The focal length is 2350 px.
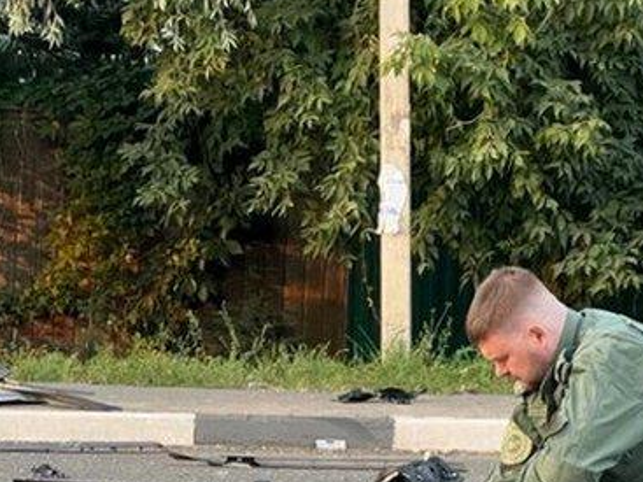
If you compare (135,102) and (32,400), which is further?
(135,102)

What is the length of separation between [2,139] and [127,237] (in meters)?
1.40

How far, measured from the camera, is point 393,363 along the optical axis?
15343mm

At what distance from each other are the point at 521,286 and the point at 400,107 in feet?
32.6

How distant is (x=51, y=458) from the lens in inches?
464

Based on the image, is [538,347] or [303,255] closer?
[538,347]

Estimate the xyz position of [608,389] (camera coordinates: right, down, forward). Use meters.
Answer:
(0.72, 0.38, 5.97)

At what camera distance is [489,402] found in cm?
1411

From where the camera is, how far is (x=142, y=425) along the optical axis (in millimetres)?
12764

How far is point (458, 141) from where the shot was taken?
54.7 ft

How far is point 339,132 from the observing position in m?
17.1

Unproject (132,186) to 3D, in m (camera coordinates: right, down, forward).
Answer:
(-1.61, -0.46, 19.95)

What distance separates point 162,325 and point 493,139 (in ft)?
15.8

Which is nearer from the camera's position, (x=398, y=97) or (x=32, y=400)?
(x=32, y=400)

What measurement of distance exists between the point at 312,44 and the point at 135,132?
3046 millimetres

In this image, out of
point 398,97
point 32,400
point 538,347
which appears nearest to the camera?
point 538,347

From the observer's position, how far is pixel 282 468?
38.6ft

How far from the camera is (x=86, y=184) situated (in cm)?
2007

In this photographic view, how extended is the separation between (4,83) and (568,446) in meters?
15.1

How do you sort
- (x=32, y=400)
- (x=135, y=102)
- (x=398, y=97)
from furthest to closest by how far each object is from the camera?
(x=135, y=102) > (x=398, y=97) > (x=32, y=400)

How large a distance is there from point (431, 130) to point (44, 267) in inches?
193

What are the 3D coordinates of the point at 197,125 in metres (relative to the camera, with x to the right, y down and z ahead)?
(-1.01, -0.94, 19.16)

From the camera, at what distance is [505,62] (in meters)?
16.1
